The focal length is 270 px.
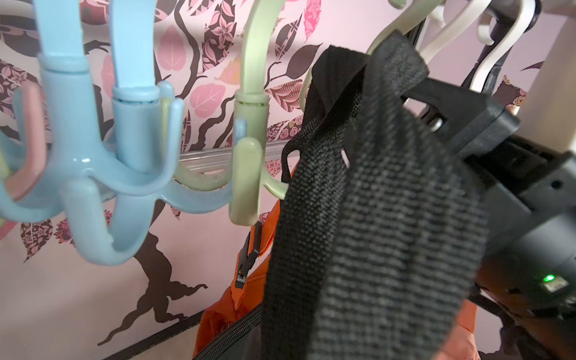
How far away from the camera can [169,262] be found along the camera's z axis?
0.57 m

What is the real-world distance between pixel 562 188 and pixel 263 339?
0.12 meters

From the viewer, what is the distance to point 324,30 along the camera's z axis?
0.55 meters

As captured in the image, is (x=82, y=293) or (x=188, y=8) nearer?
(x=188, y=8)

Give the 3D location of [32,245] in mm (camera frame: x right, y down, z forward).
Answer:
(-396, 94, 374)

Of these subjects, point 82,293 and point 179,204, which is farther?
point 82,293

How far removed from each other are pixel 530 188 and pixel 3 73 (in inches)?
18.01

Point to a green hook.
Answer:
(247,160)

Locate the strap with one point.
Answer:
(374, 231)

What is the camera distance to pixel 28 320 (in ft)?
1.37

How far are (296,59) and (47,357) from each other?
731 mm

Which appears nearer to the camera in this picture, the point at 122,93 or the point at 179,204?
the point at 122,93

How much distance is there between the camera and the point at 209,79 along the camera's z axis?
438 millimetres

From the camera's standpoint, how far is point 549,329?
13.1cm

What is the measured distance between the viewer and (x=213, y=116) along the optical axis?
47.7 centimetres

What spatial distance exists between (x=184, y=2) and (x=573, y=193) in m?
0.42

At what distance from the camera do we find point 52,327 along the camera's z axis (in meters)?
0.45

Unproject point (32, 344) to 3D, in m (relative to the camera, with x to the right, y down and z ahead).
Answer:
(-0.471, 0.283, 0.438)

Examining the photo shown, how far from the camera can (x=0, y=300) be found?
0.38 meters
